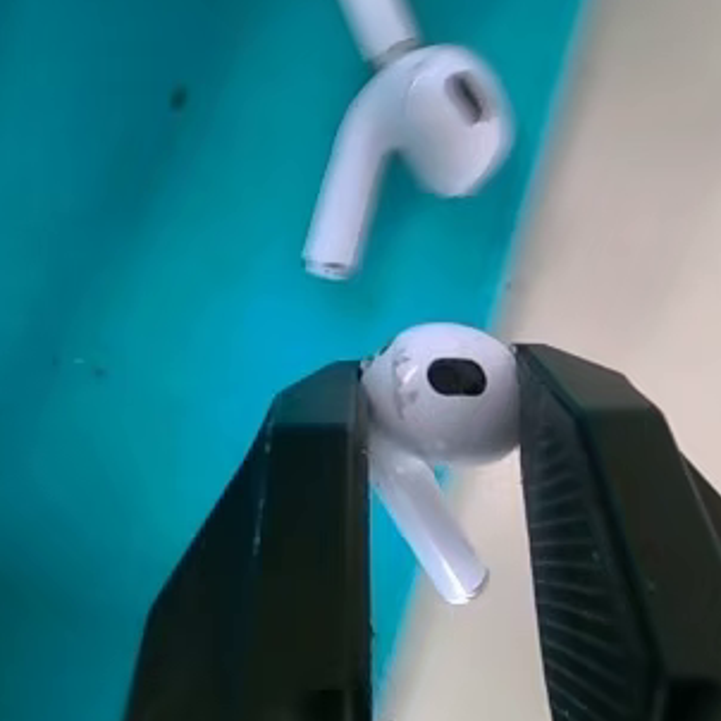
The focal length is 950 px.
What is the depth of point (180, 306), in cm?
13.2
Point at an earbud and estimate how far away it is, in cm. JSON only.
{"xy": [435, 111], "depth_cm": 12.2}
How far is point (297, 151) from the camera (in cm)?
13.3
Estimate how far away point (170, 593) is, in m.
0.067
